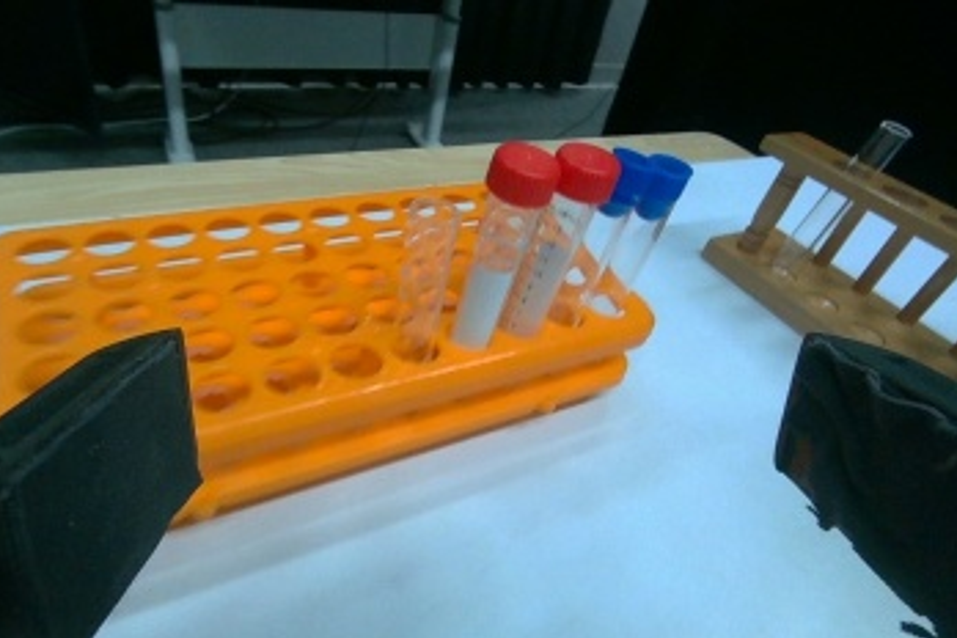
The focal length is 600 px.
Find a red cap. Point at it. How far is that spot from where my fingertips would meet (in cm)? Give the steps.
Where the fingertips would meet: pixel (483, 365), depth ≈ 11.2 cm
Red cap: pixel (523, 169), depth ≈ 17.1 cm
Forward = object depth - fingertip depth = 17.1 - 11.2 = 5.9 cm
Right of the fingertips ≈ 1.7 cm
Down from the fingertips ≈ -5.3 cm
Straight-line distance = √(forward² + right² + down²) = √(5.9² + 1.7² + (-5.3)²) = 8.1 cm
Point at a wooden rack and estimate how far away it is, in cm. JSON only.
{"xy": [823, 301], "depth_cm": 35.0}
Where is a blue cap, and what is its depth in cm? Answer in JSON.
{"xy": [669, 169], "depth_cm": 20.8}
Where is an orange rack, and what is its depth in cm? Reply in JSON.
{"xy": [268, 276], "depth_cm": 23.1}
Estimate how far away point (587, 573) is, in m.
0.210
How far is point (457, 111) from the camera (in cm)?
219.2
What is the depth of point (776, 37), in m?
1.128
